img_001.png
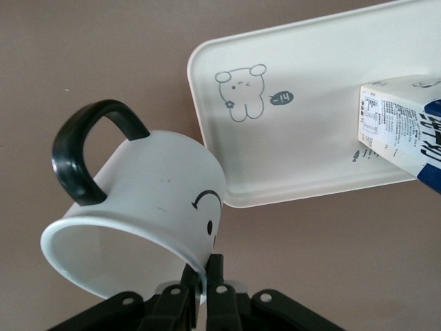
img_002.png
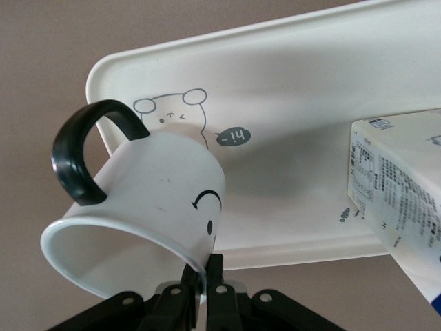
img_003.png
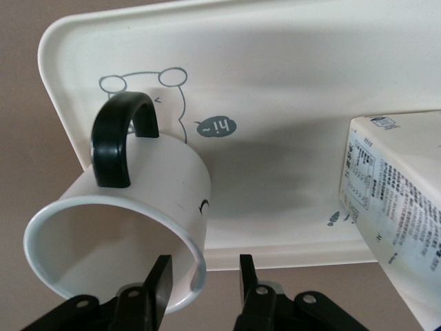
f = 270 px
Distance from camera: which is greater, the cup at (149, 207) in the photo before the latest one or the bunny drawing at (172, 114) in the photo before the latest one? The bunny drawing.
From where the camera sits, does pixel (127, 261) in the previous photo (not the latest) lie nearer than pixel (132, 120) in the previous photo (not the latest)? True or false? False.
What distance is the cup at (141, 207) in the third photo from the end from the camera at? 12.8 centimetres.
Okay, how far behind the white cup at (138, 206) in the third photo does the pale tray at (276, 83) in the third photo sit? 5.4 centimetres.
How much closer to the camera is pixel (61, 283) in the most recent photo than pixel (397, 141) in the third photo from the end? 11.9 centimetres.
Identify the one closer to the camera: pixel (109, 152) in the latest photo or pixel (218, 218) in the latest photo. Pixel (109, 152) in the latest photo.
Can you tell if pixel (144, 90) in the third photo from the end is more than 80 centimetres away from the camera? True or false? False.
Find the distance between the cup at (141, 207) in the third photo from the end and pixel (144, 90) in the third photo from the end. 22.9 centimetres.
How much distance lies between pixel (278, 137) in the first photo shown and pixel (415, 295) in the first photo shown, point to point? 39.5 centimetres.
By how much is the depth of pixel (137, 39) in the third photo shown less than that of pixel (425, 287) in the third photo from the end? 29.6 centimetres.
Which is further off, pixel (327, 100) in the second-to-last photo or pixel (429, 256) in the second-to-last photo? Pixel (327, 100) in the second-to-last photo.
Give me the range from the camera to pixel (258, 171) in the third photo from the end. 36.2 centimetres.
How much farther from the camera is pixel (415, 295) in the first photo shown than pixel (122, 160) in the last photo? 34.4 centimetres.
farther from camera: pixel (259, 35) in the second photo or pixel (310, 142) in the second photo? Pixel (310, 142) in the second photo.
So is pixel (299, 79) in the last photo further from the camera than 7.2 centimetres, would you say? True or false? True.
